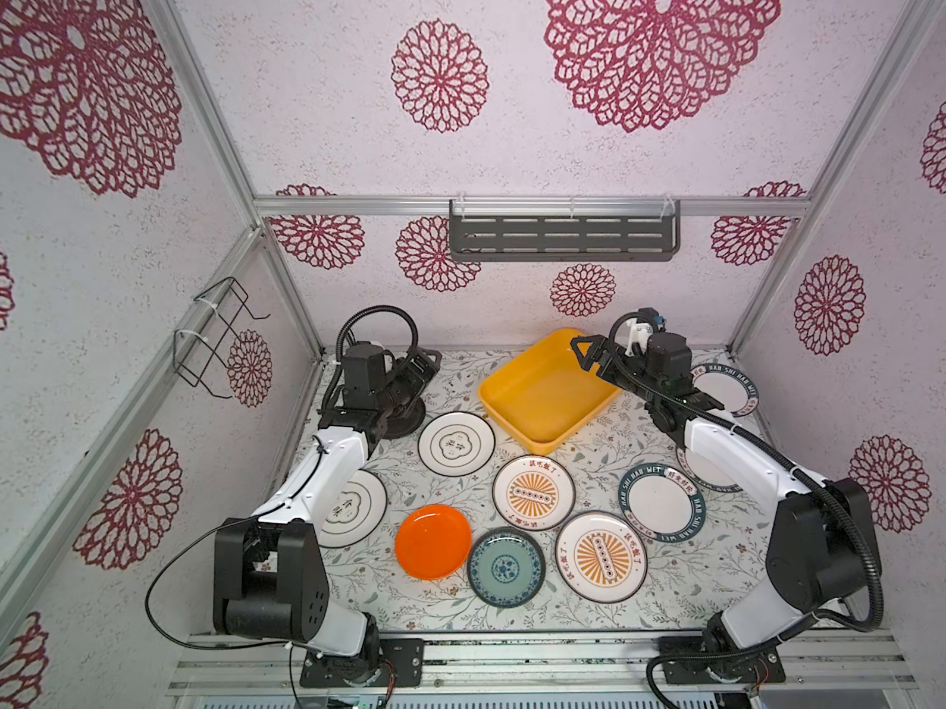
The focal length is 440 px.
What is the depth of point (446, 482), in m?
0.981
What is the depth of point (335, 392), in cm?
67.2
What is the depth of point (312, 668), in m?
0.746
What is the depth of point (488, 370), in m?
1.194
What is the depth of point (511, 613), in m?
0.808
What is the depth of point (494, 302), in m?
1.181
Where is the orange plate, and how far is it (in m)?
(435, 542), 0.875 m
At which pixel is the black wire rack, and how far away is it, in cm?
(200, 353), 76.8 cm
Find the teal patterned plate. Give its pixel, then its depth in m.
(506, 567), 0.858 m
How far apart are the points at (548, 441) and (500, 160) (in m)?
0.591
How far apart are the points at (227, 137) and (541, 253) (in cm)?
64.4
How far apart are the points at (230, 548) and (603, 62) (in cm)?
91.3
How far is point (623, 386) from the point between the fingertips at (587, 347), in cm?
12.7
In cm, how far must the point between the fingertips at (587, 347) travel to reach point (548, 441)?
23.1
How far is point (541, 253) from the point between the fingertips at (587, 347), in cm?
25.1
